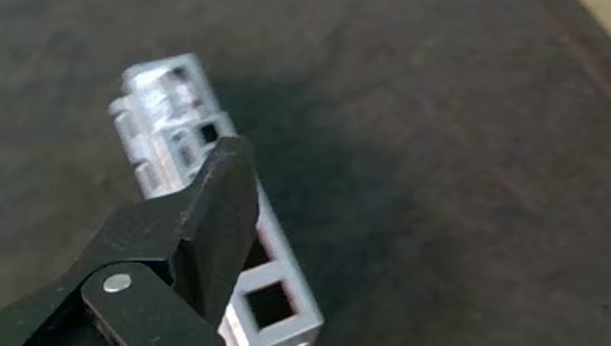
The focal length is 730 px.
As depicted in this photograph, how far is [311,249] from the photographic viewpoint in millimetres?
289

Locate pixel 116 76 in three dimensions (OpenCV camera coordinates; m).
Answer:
(-0.076, -0.041, 0.317)

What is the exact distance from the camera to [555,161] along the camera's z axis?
0.33 meters

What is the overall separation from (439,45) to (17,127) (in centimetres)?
18.7

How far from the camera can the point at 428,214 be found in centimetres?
30.3

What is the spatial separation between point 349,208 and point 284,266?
5.7 centimetres

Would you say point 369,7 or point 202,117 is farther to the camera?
point 369,7

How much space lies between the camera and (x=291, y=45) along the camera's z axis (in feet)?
1.11

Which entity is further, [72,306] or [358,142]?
[358,142]

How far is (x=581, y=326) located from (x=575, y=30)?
0.533 feet

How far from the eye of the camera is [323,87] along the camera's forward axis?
1.080ft

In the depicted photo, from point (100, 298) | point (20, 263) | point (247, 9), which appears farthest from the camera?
point (247, 9)

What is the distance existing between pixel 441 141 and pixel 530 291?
7.7 centimetres

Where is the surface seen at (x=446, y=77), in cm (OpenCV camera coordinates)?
(6.8, -4.6, 34.2)

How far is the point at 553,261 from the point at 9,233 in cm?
20.7

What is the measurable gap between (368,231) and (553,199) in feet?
0.29

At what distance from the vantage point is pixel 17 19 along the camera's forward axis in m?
0.33

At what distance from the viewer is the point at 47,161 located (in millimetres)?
293

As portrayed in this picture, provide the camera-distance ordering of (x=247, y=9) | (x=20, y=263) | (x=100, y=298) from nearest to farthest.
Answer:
(x=100, y=298) < (x=20, y=263) < (x=247, y=9)

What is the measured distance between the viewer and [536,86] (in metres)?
0.35

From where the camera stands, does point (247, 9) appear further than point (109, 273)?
Yes

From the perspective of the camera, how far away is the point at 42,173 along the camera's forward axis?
29.0 cm

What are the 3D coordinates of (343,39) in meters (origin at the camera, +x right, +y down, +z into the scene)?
(0.019, -0.064, 0.345)
